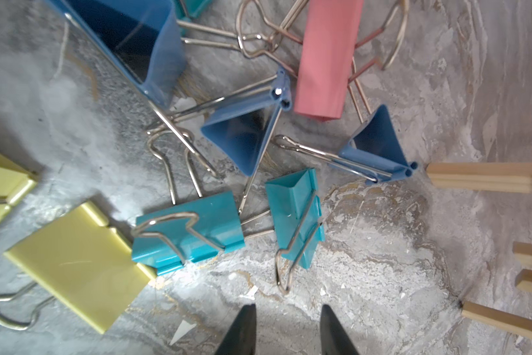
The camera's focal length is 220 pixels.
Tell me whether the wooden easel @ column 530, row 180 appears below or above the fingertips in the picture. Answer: above
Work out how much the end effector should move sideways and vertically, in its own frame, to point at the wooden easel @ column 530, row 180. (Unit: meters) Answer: right by 0.156 meters / up by 0.030 meters
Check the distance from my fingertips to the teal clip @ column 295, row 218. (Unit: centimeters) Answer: 5.0 centimeters
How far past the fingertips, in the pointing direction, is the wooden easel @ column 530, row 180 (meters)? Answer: 0.068 meters
